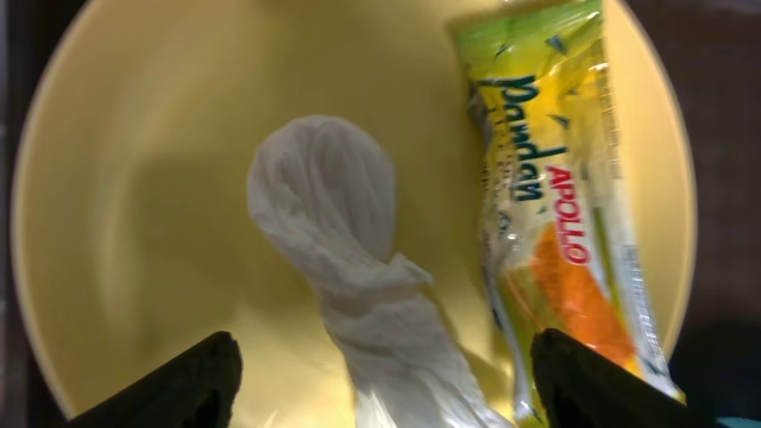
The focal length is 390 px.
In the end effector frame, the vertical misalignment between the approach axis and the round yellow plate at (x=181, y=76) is 6.1 centimetres up.
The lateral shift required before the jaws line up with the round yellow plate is 5.1 centimetres to the left.
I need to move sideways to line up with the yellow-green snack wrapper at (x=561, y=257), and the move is 5.7 centimetres to the right.
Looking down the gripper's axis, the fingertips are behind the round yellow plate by 3.2 centimetres.
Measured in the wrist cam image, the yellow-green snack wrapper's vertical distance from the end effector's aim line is 0.7 centimetres up.
